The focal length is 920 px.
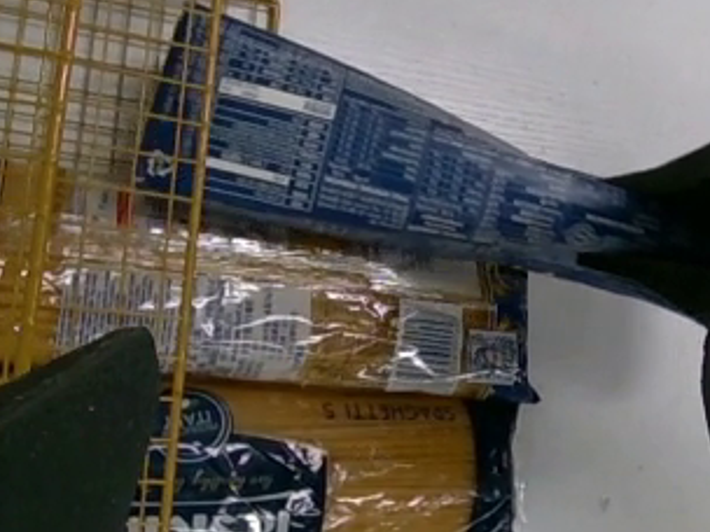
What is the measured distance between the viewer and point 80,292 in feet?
1.08

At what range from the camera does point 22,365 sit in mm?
297

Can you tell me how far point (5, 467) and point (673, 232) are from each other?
27.7cm

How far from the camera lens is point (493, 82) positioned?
438 millimetres

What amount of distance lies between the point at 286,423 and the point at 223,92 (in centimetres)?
12.6

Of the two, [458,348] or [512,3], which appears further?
[512,3]

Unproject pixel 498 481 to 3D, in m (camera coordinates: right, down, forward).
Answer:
(0.060, 0.090, 0.379)

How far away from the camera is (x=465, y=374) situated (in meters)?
0.37

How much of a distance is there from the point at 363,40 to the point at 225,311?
150 millimetres

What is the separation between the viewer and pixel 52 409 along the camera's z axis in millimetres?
118

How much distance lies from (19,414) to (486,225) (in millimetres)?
245

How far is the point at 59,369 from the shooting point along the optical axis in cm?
12.7

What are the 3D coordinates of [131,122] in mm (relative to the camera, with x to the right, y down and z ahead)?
(-90, -58, 382)

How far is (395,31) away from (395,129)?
0.377 feet

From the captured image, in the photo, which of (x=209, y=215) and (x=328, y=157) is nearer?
(x=328, y=157)

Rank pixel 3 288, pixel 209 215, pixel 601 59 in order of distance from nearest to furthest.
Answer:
1. pixel 3 288
2. pixel 209 215
3. pixel 601 59

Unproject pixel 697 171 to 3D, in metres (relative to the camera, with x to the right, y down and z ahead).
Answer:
(0.122, -0.034, 0.314)

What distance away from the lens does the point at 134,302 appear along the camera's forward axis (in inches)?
13.17

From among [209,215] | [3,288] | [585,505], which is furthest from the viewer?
[585,505]

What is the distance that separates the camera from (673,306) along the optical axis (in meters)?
0.32

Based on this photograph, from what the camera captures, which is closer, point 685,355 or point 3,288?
point 3,288

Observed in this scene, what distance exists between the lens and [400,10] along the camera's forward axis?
427 millimetres

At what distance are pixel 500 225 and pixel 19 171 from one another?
0.571 ft
